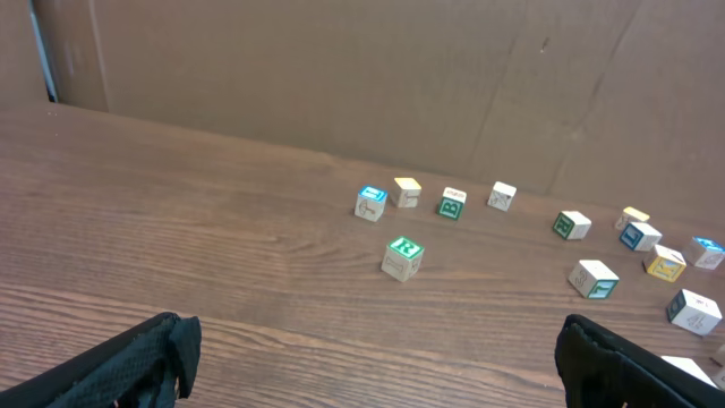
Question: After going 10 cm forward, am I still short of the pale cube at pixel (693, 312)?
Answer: yes

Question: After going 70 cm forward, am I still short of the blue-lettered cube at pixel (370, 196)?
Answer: no

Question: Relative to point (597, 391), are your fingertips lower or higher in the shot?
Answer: higher

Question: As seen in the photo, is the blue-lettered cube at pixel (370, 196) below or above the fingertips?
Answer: above

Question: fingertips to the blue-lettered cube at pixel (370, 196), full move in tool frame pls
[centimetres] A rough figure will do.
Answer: 1 cm right, 12 cm down and 34 cm forward

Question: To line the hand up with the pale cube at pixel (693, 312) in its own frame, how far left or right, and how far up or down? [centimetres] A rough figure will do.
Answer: 34 cm right and 19 cm down

